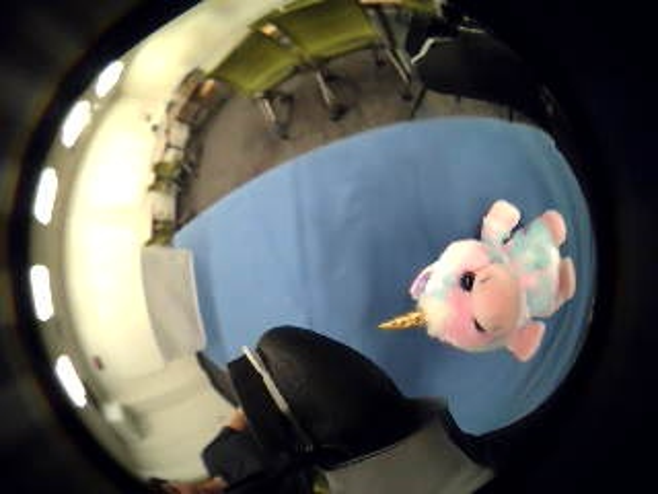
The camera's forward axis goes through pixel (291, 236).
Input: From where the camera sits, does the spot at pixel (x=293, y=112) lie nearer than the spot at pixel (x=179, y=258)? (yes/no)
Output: No.
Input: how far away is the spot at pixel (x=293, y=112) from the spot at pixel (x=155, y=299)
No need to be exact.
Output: Approximately 151 centimeters.
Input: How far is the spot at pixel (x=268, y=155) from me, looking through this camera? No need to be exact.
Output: Approximately 125 centimeters.
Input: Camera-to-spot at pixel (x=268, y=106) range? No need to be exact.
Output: Approximately 104 centimeters.
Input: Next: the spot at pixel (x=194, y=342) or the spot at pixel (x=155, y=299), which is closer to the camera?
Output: The spot at pixel (x=155, y=299).
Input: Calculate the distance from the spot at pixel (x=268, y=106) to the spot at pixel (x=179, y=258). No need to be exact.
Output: Approximately 130 centimeters.
